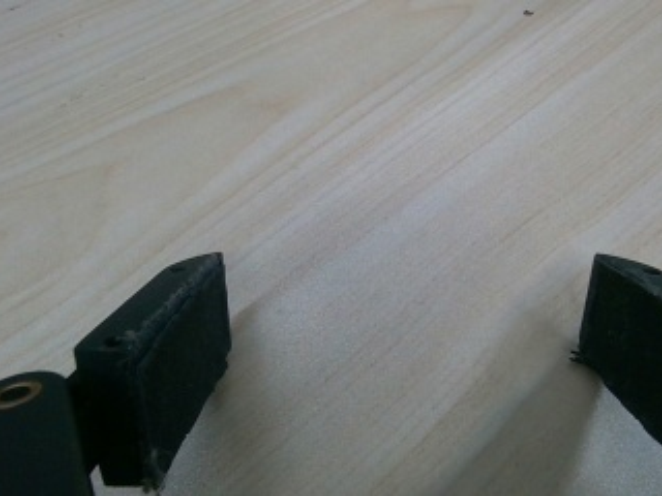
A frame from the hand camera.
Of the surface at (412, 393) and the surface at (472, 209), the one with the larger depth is the surface at (472, 209).
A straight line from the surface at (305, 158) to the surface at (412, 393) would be 2.8 inches long.
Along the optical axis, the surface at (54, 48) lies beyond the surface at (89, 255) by 1.6 inches.
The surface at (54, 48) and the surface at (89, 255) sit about 3.4 inches from each other.
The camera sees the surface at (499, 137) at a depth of 5.1 inches.
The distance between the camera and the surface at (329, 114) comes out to 5.5 inches.
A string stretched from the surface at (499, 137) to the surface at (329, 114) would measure 2.0 inches.
